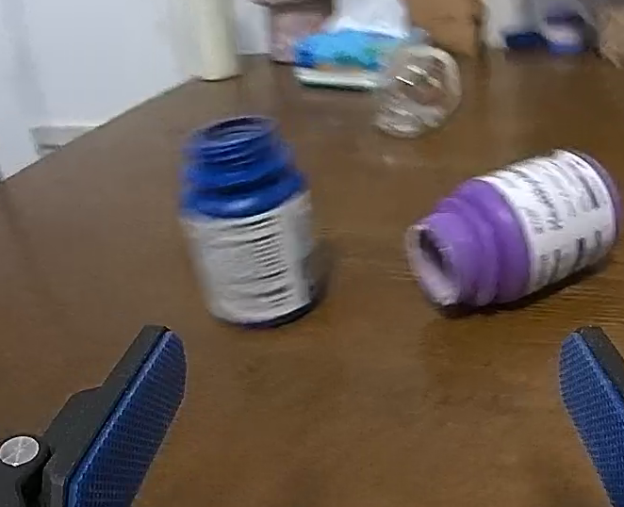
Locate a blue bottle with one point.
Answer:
[249,231]

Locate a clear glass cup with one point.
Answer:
[417,90]

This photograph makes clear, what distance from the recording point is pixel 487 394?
234 millimetres

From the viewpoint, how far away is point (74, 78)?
1239 mm

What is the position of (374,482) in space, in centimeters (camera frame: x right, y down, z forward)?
(2.2, 8.7, 20.7)

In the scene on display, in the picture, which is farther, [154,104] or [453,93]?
[154,104]

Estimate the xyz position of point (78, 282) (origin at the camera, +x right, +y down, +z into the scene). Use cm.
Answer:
(-15.7, 2.3, 37.0)

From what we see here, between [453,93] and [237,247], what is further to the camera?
[453,93]

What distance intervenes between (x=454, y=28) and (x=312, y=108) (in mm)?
262

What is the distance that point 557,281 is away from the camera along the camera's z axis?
10.58 inches

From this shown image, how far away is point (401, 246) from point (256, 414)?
147 millimetres

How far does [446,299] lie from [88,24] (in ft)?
3.773

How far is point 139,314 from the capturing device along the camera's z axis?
33.0 centimetres

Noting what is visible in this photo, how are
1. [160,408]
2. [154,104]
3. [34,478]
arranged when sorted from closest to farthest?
[34,478] → [160,408] → [154,104]

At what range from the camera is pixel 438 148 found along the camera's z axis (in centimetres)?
46.9

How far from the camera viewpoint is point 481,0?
2.425 ft

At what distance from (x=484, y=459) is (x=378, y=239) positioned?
0.582 ft

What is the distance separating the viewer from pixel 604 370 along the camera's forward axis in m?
0.093

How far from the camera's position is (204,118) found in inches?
25.31

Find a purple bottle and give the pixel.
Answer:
(519, 226)
